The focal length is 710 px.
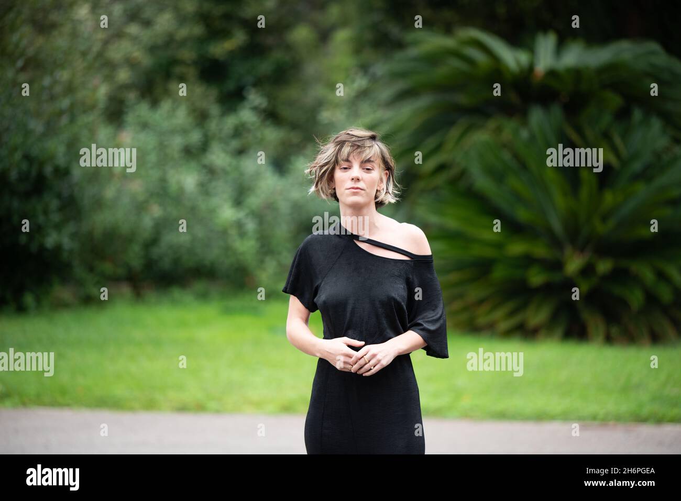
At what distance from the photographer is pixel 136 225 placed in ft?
44.1

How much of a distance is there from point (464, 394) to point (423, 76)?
542 cm

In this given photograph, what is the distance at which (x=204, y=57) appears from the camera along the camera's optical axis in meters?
19.7

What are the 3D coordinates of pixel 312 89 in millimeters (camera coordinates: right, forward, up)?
(-876, 22469, 5141)

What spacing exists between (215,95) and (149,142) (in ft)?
16.3

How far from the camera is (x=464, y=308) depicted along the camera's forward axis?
34.8ft

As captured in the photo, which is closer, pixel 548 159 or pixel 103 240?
pixel 548 159

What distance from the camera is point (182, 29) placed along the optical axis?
19312mm

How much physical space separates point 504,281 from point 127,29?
1069 cm

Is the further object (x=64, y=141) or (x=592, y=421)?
(x=64, y=141)

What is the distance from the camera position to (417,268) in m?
2.54

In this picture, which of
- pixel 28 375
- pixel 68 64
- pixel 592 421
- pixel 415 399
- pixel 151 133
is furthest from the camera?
pixel 151 133

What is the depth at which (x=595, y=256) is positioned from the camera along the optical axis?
9.83m

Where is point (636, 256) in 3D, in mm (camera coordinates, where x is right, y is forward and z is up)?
(4138, 9867, -81)

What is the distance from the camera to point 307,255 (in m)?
2.57

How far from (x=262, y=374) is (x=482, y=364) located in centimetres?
272

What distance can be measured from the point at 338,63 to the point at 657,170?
1440 cm

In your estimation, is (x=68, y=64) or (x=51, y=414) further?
(x=68, y=64)

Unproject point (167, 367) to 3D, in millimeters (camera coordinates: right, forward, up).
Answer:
(-2133, 8688, -1439)

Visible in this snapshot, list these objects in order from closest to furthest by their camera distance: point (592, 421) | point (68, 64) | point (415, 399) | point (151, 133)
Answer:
point (415, 399), point (592, 421), point (68, 64), point (151, 133)

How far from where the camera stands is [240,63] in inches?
782

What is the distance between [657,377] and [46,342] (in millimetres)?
7770

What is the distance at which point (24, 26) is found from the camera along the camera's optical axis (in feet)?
32.9
